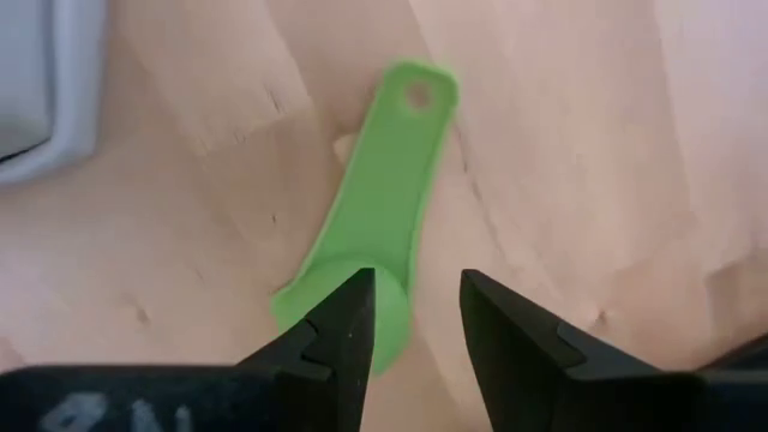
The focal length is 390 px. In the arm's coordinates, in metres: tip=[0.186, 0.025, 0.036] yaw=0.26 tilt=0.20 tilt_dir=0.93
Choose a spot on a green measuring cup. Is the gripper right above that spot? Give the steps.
Green measuring cup: pixel (384, 180)
Going straight down, the gripper lands at: (389, 229)
Offset right in the picture ≈ -0.002 m
Offset up in the picture ≈ 0.020 m
Picture right, in the arm's axes = (cos(yaw), sin(yaw)) = (cos(0.26), sin(0.26)) = (0.966, 0.257)
Picture up, in the arm's axes = (-sin(yaw), cos(yaw)) = (-0.257, 0.966)
Move = offset right · picture right + offset up · picture up = -0.002 · (0.966, 0.257) + 0.020 · (-0.257, 0.966) = (-0.007, 0.019) m
Goal = tip + move = (0.186, 0.025) + (-0.007, 0.019) = (0.179, 0.044) m
Distance to move = √((-0.007)² + 0.019²) = 0.02025 m
Lined up (within 0.02 m)? 0.02025 ≥ 0.02, so no
